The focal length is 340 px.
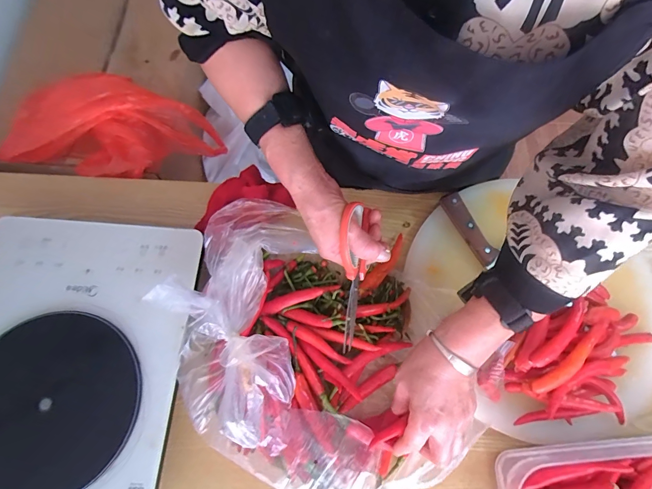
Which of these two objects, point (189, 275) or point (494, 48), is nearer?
point (494, 48)

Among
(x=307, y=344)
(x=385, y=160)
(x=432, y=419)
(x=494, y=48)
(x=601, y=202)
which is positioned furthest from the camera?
(x=307, y=344)

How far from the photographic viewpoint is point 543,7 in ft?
0.56

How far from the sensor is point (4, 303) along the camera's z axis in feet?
1.50

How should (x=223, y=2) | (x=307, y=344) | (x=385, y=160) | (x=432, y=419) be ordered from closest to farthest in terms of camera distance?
(x=223, y=2) < (x=432, y=419) < (x=385, y=160) < (x=307, y=344)

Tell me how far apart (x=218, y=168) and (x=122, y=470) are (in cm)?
56.2

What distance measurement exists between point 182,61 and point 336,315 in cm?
58.9

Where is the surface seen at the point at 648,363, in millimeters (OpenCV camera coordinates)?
(429, 158, 441)

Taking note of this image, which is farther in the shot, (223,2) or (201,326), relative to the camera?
(201,326)

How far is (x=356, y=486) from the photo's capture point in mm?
385

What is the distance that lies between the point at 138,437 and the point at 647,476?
56.6cm

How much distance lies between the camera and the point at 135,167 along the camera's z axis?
1.885ft

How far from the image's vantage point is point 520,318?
12.37 inches

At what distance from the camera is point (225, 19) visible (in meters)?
0.32

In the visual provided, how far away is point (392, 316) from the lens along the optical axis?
46.5 cm

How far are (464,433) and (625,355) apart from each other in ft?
0.88

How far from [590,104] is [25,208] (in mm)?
708

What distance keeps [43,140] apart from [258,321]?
0.47 metres

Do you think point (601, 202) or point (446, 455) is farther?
point (446, 455)

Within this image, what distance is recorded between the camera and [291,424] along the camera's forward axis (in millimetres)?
404

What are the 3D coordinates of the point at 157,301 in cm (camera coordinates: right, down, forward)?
(-20.4, 6.8, 43.2)

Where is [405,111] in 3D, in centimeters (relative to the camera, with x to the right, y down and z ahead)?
(6.2, -10.3, 26.1)

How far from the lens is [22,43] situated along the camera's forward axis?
0.70 m
